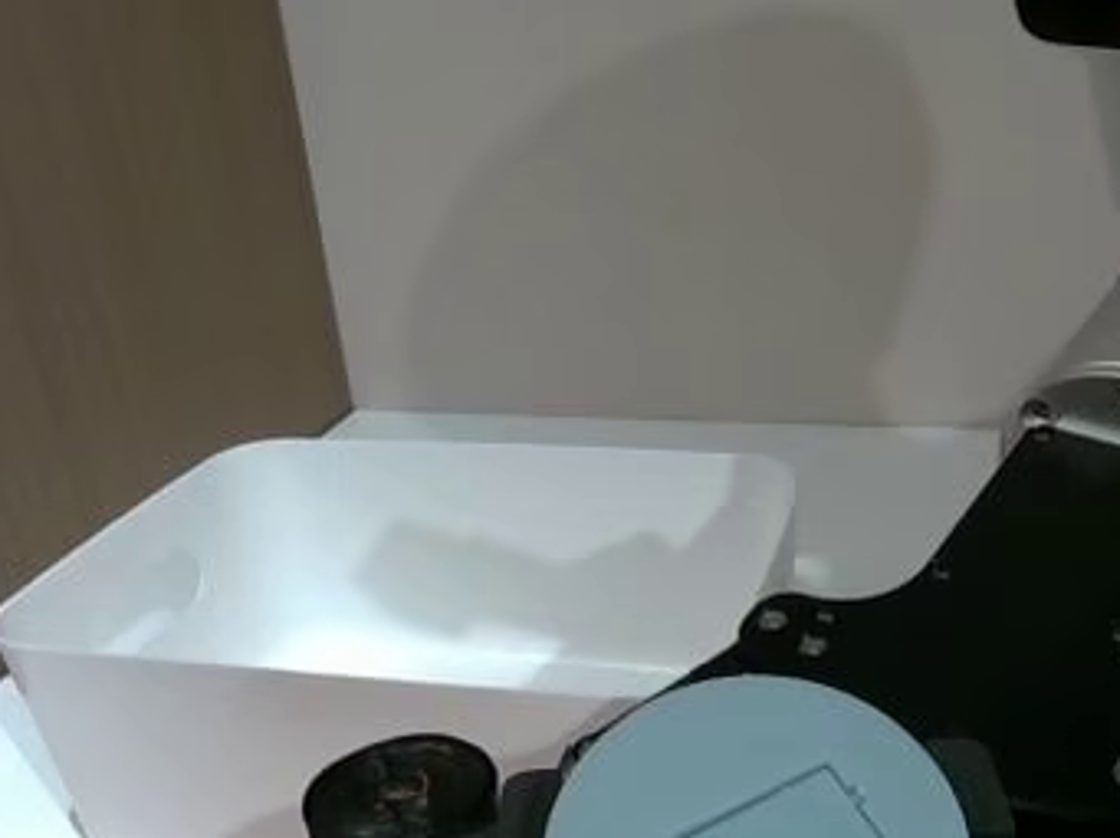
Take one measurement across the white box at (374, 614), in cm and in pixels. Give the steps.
True size: about 29.1 cm
Edge pixels: (68, 780), (677, 450)
Apparent size = sqrt((677 - 68)^2 + (780 - 450)^2) = 693 px
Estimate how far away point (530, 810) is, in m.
0.168
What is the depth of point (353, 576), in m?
0.666
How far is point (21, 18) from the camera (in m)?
0.679
